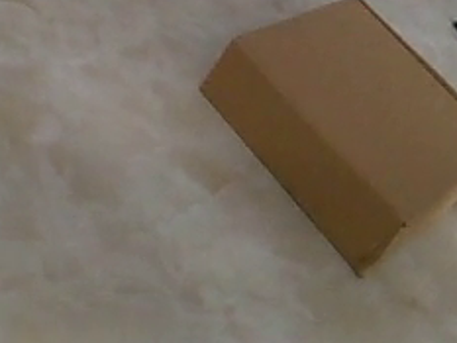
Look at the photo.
Give the horizontal direction the box near (336, 104) has to move in to be centred in the image.
=> left
Does the box near (336, 104) have a width below 30 centimetres? Return a boolean.
=> true
